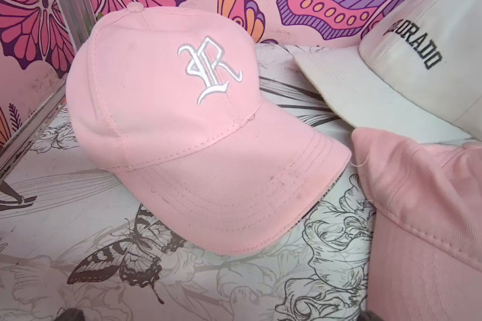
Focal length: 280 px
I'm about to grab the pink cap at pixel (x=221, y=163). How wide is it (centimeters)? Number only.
13.9

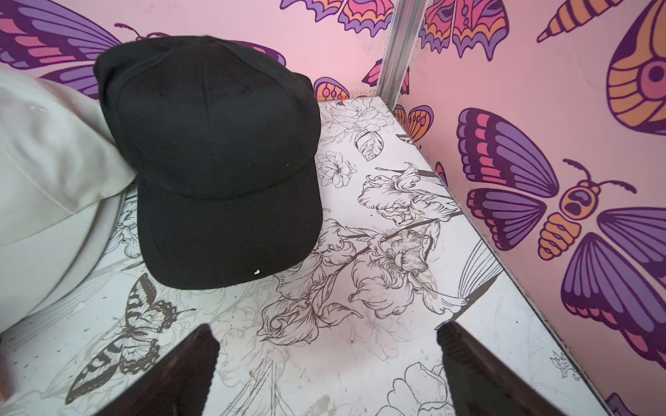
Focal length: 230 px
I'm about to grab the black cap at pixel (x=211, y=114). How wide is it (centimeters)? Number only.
18.2

